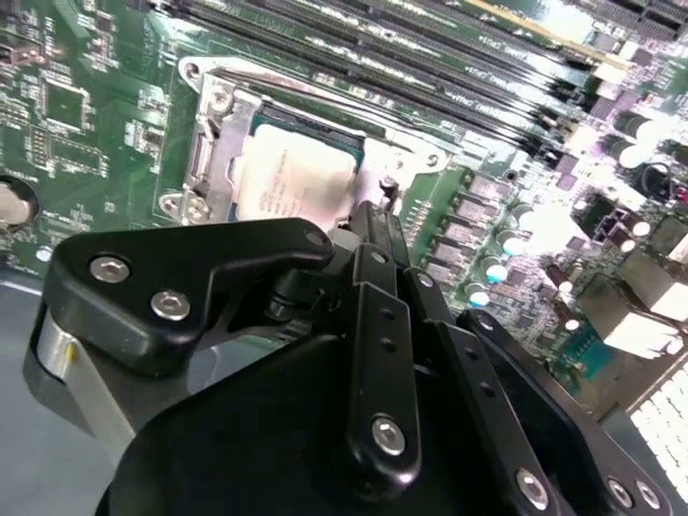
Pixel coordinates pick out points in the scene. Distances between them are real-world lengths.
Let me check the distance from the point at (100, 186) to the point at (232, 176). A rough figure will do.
6 cm
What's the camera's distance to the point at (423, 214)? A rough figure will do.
18 cm
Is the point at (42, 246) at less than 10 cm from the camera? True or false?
False
